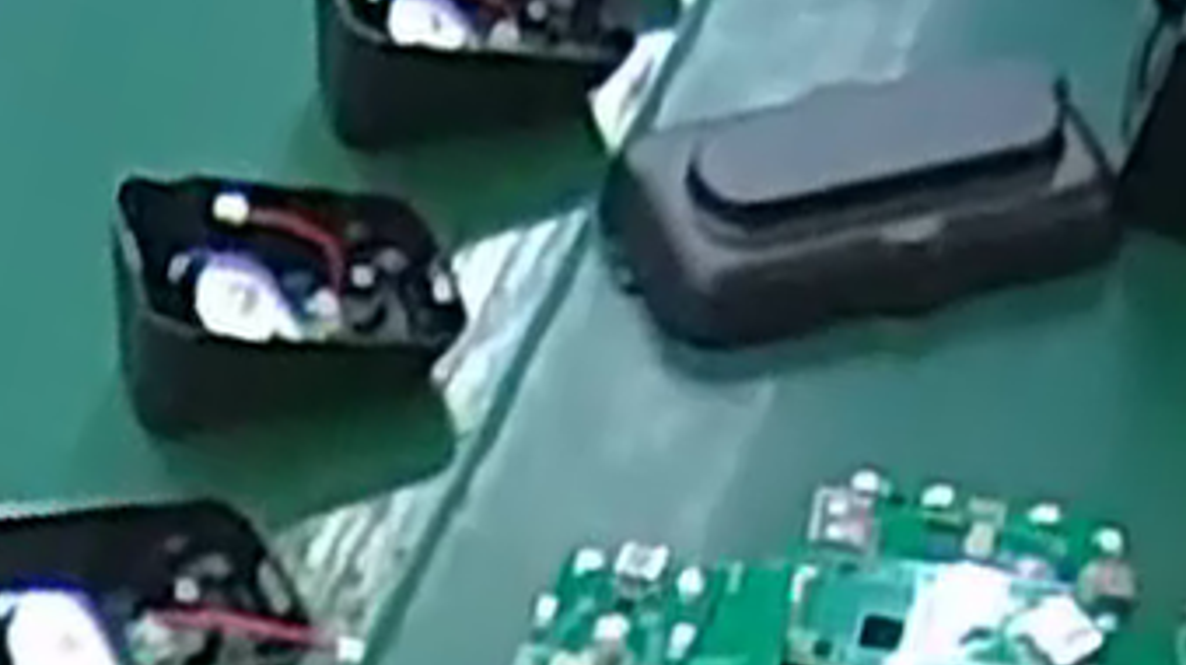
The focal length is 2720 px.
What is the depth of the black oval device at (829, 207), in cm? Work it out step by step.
Opposite edges: (611, 252), (1104, 152)
Physical size ≈ 10.6 cm
Apparent size = √((1104 - 611)² + (252 - 152)²) = 503 px
Depth = focal length · physical size / apparent size = 2720 · 10.6 / 503 = 57.3 cm
